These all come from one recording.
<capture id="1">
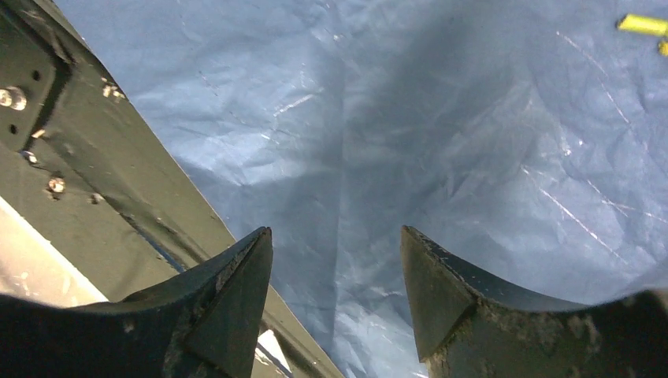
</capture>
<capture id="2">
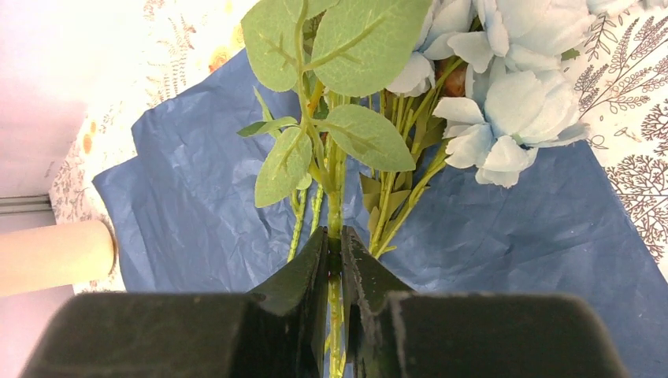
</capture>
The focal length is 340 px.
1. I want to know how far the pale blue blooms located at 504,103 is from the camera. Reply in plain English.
About 16.5 cm.
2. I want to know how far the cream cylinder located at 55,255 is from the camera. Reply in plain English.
The camera is 48.5 cm from the cream cylinder located at 55,255.
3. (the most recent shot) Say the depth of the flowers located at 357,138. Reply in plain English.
Maybe 11.8 cm.
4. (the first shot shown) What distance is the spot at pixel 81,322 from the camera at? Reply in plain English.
That's 4.2 cm.
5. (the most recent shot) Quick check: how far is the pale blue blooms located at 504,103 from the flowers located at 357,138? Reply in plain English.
They're about 9.2 cm apart.
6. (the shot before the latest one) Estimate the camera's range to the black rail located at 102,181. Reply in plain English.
Estimated at 20.5 cm.
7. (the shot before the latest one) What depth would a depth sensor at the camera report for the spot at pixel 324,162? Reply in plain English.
It's roughly 17.0 cm from the lens.
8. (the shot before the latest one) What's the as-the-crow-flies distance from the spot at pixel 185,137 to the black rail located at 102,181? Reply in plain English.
Looks like 7.0 cm.
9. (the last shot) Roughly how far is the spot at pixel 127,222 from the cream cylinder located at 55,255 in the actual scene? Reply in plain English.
I'd say 13.3 cm.
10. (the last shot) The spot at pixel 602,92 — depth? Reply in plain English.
It's about 18.9 cm away.
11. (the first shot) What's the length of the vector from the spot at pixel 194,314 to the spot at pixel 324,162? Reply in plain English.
11.0 cm
